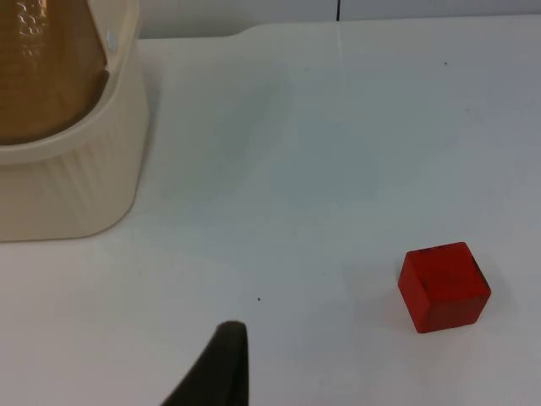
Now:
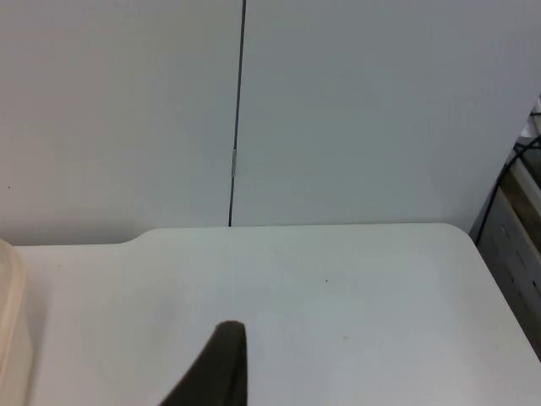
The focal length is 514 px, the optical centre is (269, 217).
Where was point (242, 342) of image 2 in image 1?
on the gripper
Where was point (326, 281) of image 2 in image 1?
[444, 64]
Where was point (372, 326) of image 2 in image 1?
[497, 99]
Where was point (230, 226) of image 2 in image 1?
[338, 20]
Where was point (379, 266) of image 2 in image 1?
[506, 50]
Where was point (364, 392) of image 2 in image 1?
[487, 152]
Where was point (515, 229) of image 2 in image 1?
out of view
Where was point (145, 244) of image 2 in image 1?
[251, 38]
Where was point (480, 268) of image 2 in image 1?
out of view
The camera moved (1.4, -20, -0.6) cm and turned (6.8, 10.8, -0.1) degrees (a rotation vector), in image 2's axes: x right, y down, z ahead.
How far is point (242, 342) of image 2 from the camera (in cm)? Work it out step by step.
In image 1: it moves with the camera, so can't triangulate
Depth by eye ≈ 10.2 cm
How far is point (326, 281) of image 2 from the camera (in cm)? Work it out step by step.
In image 1: (444, 64)
Lens distortion: small
Without the rotation = (444, 64) rotated by (-6.8, -10.8, 0.1) degrees = (338, 134)
Disparity in y = 134 - 281 = -147 px
Pixels from centre = 134 - 217 = -83 px
Depth = (focal length · move down - pixels from centre · move ahead) / disparity = (514 · (-20) - (-83) · (-0.6)) / (-147) = (-10280 - 49.8) / (-147) = -10329.8 / (-147) = 70.3 cm
